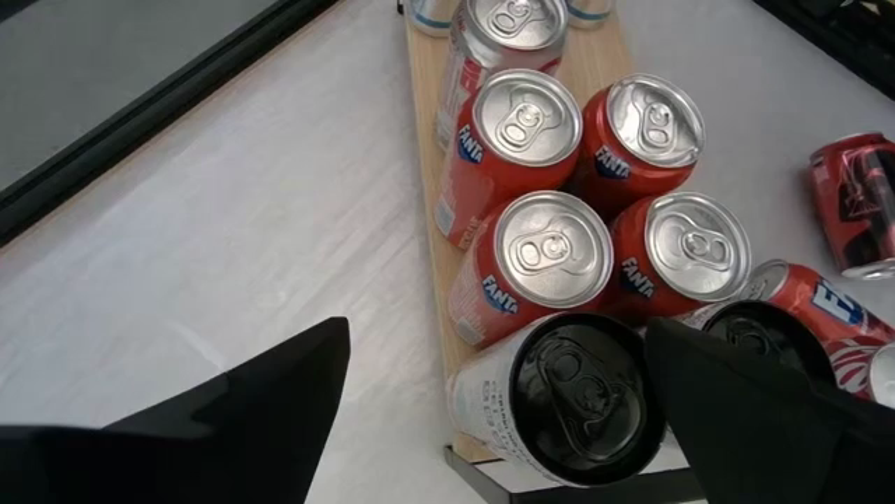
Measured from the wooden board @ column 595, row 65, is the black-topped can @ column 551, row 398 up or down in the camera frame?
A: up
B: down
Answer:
B: down
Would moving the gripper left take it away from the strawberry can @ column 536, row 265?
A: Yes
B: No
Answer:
A: Yes
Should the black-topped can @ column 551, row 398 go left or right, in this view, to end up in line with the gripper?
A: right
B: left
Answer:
B: left
